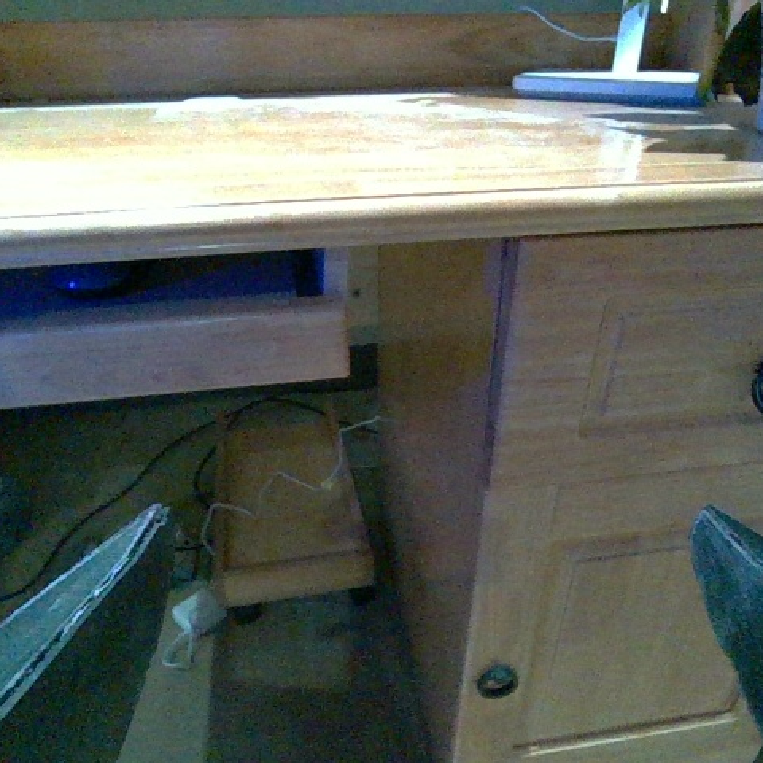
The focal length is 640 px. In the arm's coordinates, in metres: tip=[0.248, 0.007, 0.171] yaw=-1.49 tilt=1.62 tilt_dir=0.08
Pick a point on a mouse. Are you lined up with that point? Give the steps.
Mouse: at (91, 282)
Going straight down, the gripper lands at: (424, 592)
Error right in the image ≈ -0.163 m
Error up in the image ≈ 0.253 m
Image right, in the arm's axes = (cos(yaw), sin(yaw)) = (cos(-1.49), sin(-1.49)) = (0.081, -0.997)
Image up, in the arm's axes = (-sin(yaw), cos(yaw)) = (0.997, 0.081)
Move = error right × image right + error up × image up = -0.163 × (0.081, -0.997) + 0.253 × (0.997, 0.081) = (0.239, 0.183) m
New position = tip + move = (0.248, 0.007) + (0.239, 0.183) = (0.487, 0.190) m
Length of the move = √(0.239² + 0.183²) = 0.301 m
Lined up (within 0.02 m)? 0.301 ≥ 0.02, so no
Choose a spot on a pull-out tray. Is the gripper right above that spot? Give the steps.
Pull-out tray: at (107, 356)
Going straight down, the gripper lands at: (424, 592)
Error right in the image ≈ -0.155 m
Error up in the image ≈ 0.232 m
Image right, in the arm's axes = (cos(yaw), sin(yaw)) = (cos(-1.49), sin(-1.49)) = (0.081, -0.997)
Image up, in the arm's axes = (-sin(yaw), cos(yaw)) = (0.997, 0.081)
Move = error right × image right + error up × image up = -0.155 × (0.081, -0.997) + 0.232 × (0.997, 0.081) = (0.219, 0.173) m
New position = tip + move = (0.248, 0.007) + (0.219, 0.173) = (0.467, 0.180) m
Length of the move = √(0.219² + 0.173²) = 0.279 m
Lined up (within 0.02 m)? 0.279 ≥ 0.02, so no
